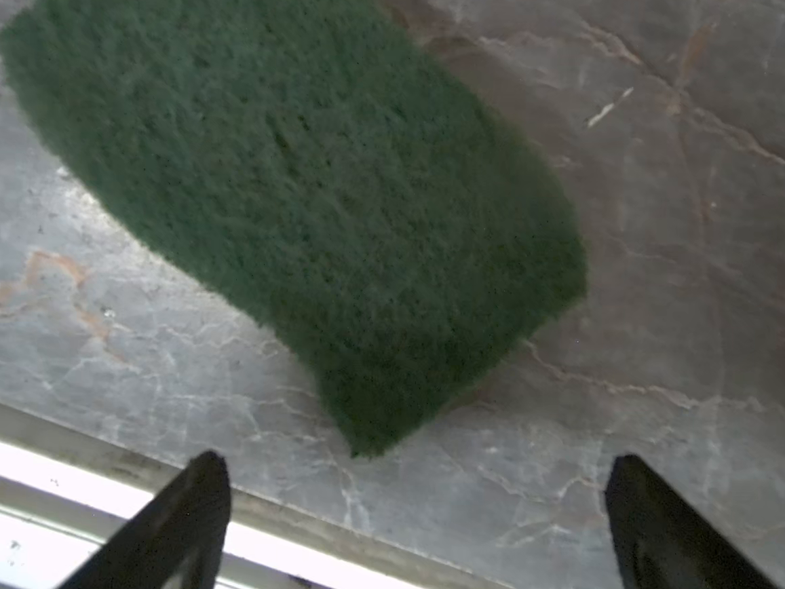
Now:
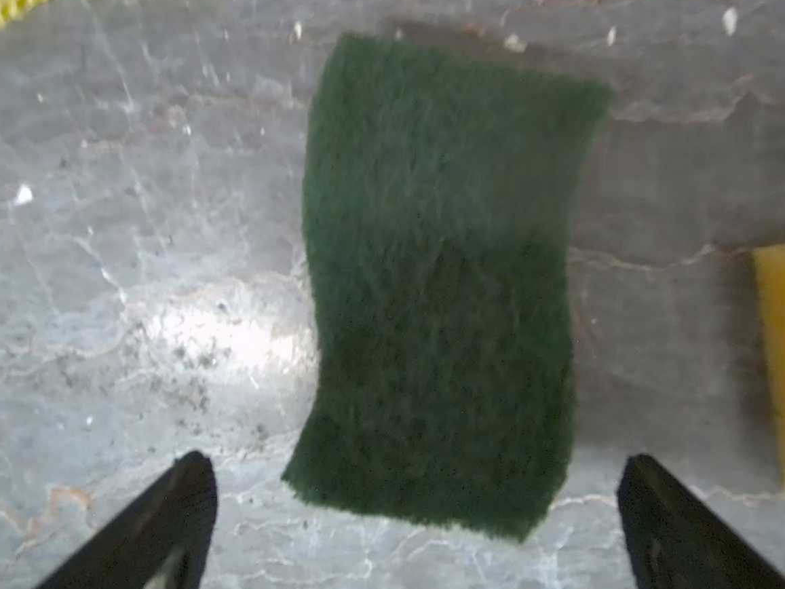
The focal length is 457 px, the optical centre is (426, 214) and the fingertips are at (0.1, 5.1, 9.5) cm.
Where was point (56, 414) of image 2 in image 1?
[57, 160]
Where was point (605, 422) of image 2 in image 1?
[691, 314]
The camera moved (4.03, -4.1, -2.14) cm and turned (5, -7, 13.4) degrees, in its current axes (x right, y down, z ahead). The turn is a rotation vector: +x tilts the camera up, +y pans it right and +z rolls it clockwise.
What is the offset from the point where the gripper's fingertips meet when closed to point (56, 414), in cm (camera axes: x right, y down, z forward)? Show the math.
In image 1: (57, 160)
Lens distortion: small, but non-square pixels can throw off triangulation
Estimated depth ≈ 14.1 cm
Right of the camera ≈ -11.4 cm
Down from the camera ≈ 5.8 cm
From the fingertips = (right, down, depth) − fingertips = (-11.4, 5.8, 14.1) − (0.1, 5.1, 9.5) = (-11.5, 0.7, 4.6) cm
Is that point where the fingertips would close? no
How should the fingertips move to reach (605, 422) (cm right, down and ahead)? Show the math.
In image 1: (691, 314)
Lens distortion: small
Corrected for the turn = (691, 314) rotated by (-5, 7, -13.4) degrees = (801, 288)
Parallax in x = 801 − 605 = 196 px
Pixels from centre = 801 − 426 = 375 px
Depth = (focal length × move right − pixels from centre × move ahead) ÷ parallax = (457 × 4.03 − 375 × (-2.14)) ÷ 196 = (1841.71 − (-802.5)) ÷ 196 = 2644.21 ÷ 196 = 13.5 cm
Right of the camera ≈ 5.3 cm
Down from the camera ≈ 5.8 cm
From the fingertips = (right, down, depth) − fingertips = (5.3, 5.8, 13.5) − (0.1, 5.1, 9.5) = (5.2, 0.7, 4.0) cm
Is that point where the fingertips would close? no
